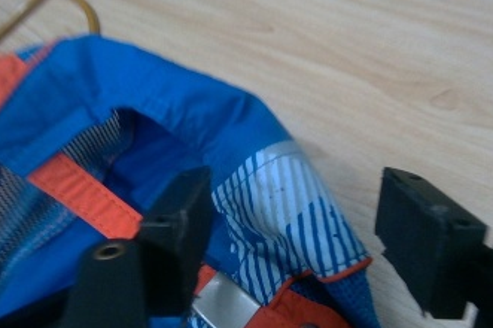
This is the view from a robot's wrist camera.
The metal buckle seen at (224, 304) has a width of 2 centimeters.
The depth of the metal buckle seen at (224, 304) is 11 centimeters.
